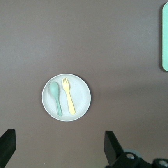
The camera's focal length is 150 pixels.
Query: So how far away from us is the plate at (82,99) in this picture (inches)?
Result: Maybe 25.1 inches.
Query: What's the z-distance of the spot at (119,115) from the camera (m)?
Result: 0.659 meters.
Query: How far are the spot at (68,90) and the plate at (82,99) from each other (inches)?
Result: Somewhere around 2.9 inches.
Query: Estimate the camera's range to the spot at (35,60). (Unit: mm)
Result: Its depth is about 603 millimeters.
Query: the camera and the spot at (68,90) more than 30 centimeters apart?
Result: yep
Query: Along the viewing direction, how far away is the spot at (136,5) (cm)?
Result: I'd say 59.0 centimeters.
